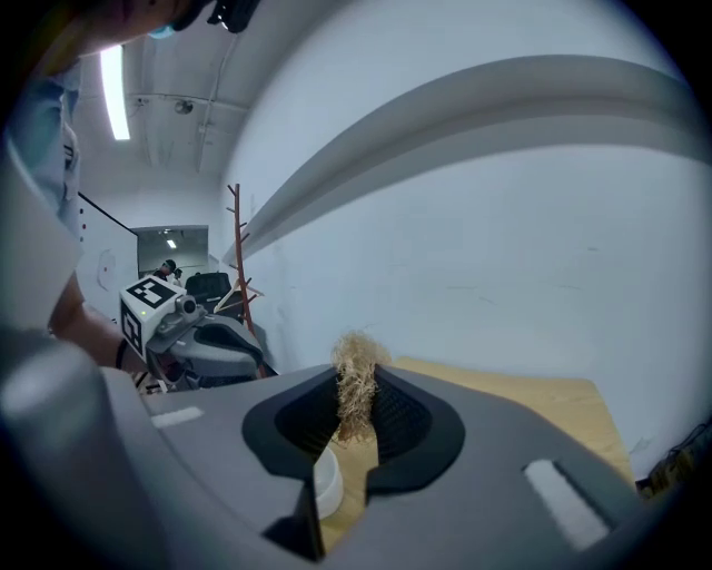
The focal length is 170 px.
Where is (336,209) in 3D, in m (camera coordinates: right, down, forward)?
(-0.087, -0.301, 0.679)

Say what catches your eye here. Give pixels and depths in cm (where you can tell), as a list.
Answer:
- red coat stand (239, 257): 91.6 cm
- scrubber (356, 384): 9.0 cm
- cup (325, 484)

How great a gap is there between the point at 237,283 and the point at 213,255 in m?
2.16

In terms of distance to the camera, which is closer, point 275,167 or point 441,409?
point 441,409

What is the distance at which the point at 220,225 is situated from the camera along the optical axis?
2.12 m

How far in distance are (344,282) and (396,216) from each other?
336 mm

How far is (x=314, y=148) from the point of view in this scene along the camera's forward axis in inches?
19.50

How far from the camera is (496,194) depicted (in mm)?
320

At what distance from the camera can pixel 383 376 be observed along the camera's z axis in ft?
0.29

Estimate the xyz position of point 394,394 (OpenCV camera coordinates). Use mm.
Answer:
(19, 58, 74)

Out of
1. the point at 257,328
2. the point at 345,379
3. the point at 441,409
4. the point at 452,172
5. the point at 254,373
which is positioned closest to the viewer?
the point at 441,409

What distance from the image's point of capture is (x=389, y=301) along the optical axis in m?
0.57

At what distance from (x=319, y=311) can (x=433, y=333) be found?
0.56 meters

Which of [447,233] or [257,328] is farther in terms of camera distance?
[257,328]

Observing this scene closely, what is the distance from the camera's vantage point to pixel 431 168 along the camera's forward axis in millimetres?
414

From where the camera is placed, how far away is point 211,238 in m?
2.21

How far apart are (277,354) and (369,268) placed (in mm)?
1294

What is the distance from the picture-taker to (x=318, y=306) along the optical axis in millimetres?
839
